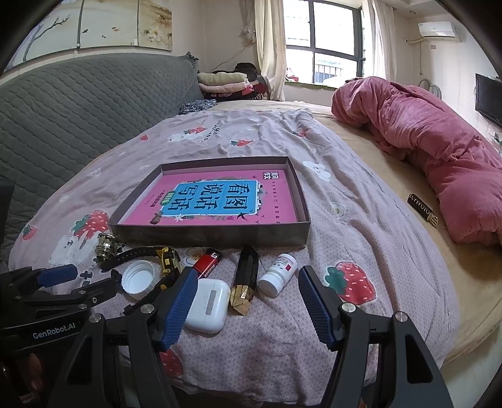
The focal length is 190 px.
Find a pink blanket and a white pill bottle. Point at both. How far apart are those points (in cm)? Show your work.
Pink blanket: pixel (361, 101), depth ≈ 62.1 cm
White pill bottle: pixel (278, 275), depth ≈ 19.2 cm
Gap in the image plane ≈ 74.1 cm
Depth gap = 62.1 - 19.2 = 42.9 cm
Total distance = √(gap in the image plane² + depth gap²) = √(74.1² + 42.9²) = 85.6 cm
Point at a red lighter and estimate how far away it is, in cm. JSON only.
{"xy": [211, 258], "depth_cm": 23.4}
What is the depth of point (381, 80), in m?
0.516
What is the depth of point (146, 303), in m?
0.180
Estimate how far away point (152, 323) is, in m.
0.066
